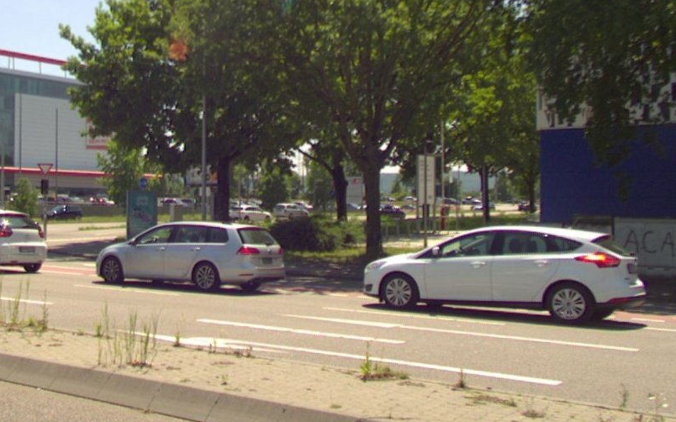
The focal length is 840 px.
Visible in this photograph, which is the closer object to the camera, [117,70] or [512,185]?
[117,70]

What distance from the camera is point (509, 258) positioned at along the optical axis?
1410cm

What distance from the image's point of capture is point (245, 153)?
34.9 m

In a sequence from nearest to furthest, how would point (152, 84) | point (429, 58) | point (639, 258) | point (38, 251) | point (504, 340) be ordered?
1. point (504, 340)
2. point (639, 258)
3. point (38, 251)
4. point (429, 58)
5. point (152, 84)

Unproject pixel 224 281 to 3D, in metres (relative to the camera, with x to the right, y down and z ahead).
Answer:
(-2.25, 1.36, 16.69)

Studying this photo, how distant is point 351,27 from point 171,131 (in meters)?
17.1

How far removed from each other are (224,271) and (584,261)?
6.55m

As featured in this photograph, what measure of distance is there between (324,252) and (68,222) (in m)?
36.1

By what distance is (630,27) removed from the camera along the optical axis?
69.0ft

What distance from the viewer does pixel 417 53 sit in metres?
25.5

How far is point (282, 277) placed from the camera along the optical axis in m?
17.4

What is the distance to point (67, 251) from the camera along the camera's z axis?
33.5 m

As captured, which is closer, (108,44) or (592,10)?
(592,10)

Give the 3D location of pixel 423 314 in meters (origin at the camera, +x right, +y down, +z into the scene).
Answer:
(1.28, 1.63, 14.37)

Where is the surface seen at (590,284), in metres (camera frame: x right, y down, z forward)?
(3.55, 1.04, 13.52)

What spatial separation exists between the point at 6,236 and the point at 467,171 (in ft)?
190

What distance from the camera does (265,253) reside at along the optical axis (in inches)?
669

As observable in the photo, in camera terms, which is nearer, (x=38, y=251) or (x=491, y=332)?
(x=491, y=332)

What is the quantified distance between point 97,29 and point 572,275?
25.4 m

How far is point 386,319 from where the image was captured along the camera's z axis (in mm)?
13411

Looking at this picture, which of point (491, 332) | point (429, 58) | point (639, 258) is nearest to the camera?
point (491, 332)

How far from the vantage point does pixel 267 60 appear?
26.2 meters

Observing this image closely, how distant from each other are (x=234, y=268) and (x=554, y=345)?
24.0 ft
